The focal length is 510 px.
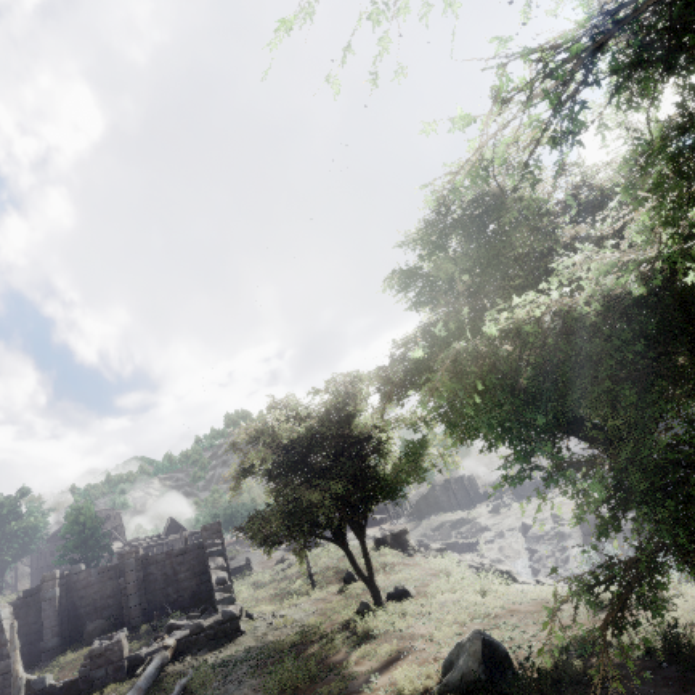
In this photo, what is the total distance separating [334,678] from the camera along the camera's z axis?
1532 cm

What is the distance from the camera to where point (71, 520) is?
145ft

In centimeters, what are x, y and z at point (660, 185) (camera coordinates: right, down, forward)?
(116, -62, 204)

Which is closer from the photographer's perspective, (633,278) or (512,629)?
(633,278)

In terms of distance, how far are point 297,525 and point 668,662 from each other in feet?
46.4

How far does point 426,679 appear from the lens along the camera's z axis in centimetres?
1295

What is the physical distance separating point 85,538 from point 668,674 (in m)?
46.2

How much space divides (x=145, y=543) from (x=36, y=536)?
1548 centimetres

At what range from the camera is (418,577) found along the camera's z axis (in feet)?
83.2

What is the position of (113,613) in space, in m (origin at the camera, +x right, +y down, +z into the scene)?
(-13.54, 15.17, 28.96)

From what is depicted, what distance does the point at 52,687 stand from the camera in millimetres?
19691

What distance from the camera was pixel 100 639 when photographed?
21284mm

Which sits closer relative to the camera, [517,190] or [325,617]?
[517,190]

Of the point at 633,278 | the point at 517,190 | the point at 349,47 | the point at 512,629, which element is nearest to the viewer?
the point at 349,47

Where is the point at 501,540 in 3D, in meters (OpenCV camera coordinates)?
(16.94, 21.66, 61.99)

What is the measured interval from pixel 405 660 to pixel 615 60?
16044mm

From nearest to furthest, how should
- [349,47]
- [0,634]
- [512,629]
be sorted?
[349,47] → [512,629] → [0,634]

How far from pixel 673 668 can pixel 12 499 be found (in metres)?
67.1

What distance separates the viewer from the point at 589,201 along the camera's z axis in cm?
1032

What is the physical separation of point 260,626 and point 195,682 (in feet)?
16.9

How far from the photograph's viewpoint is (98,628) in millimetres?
27613

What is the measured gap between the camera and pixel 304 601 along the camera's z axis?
27027mm

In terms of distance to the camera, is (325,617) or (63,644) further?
(63,644)
